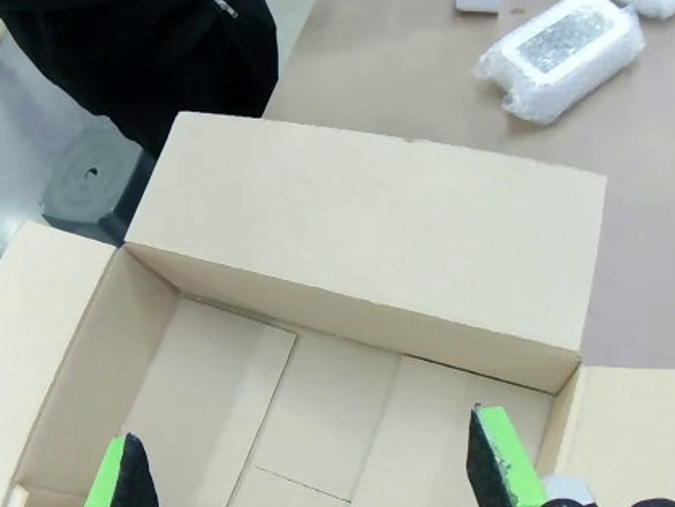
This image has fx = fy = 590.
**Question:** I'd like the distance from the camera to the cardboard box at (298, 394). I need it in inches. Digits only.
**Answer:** 18.4

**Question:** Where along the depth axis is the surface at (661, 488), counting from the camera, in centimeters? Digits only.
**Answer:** 26.2

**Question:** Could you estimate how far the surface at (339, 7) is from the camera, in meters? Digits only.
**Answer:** 0.652

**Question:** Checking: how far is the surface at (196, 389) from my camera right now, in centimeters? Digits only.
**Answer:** 48.8

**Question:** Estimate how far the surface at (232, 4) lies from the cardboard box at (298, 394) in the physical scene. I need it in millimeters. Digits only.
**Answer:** 554

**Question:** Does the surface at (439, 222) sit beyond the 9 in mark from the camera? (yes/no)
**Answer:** yes

